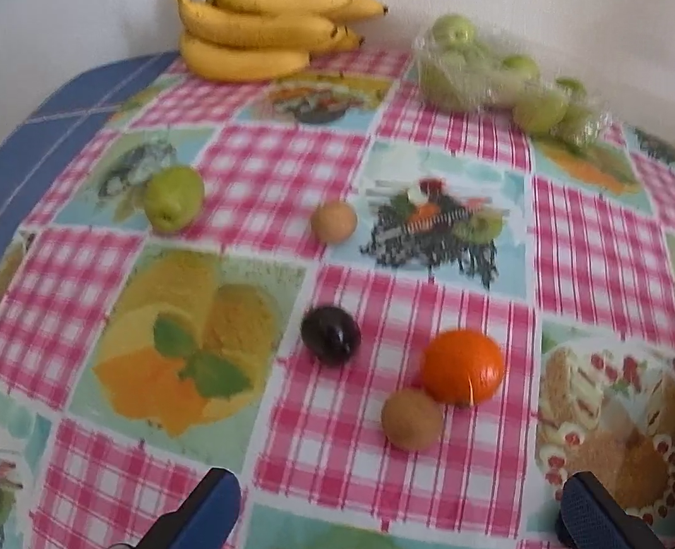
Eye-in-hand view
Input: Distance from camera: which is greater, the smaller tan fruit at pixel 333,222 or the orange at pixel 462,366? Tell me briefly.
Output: It's the smaller tan fruit.
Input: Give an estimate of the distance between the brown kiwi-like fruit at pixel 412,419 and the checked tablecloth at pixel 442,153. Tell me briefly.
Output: My estimate is 7.9 inches.
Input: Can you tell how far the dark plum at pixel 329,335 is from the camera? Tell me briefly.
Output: The camera is 6.5 inches from the dark plum at pixel 329,335.
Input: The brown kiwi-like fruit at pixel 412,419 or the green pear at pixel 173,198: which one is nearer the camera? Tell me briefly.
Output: The brown kiwi-like fruit is nearer.
